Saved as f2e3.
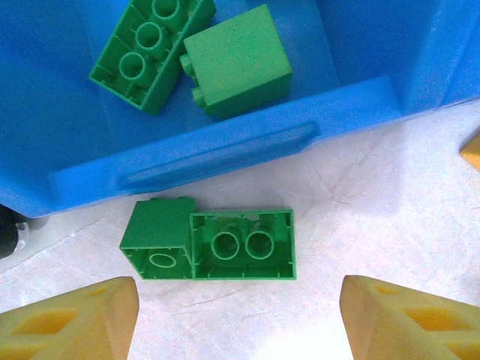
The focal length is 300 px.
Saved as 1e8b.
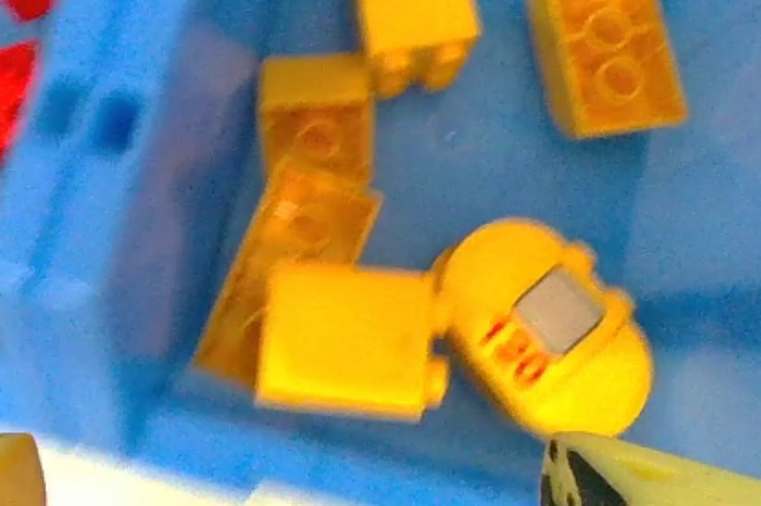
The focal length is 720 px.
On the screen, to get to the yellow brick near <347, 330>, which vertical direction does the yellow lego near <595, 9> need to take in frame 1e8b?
down
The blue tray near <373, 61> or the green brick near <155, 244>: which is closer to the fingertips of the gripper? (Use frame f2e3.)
the green brick
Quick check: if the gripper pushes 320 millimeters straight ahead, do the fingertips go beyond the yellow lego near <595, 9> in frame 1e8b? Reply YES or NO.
YES
